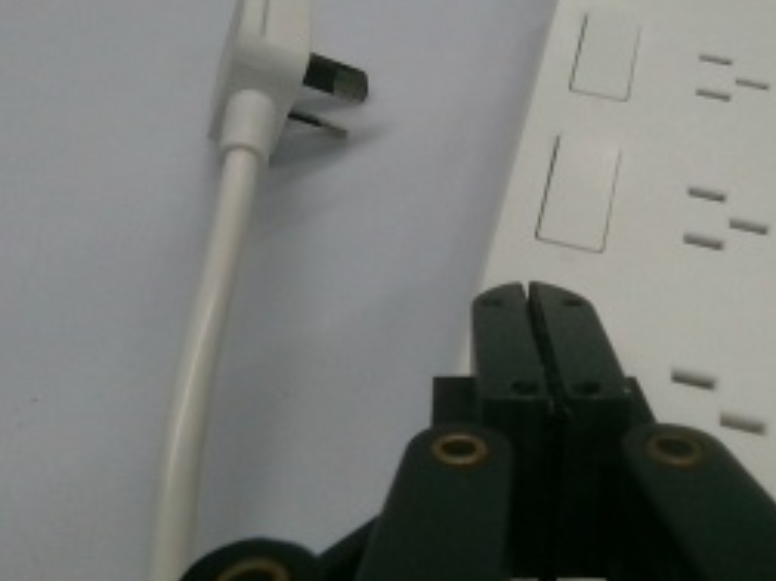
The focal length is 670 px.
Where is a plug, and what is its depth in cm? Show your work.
Pixel: (273, 63)
Opposite edges: (222, 52), (366, 91)
Apparent span = √((366 − 222)² + (91 − 52)²) = 149 px
True span ≈ 3.6 cm
Distance from the camera = focal length × true span ÷ apparent span = 670 × 3.6 ÷ 149 = 16.2 cm
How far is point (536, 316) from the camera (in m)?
0.098
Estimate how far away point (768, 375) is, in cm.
12.2
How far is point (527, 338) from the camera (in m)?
0.091
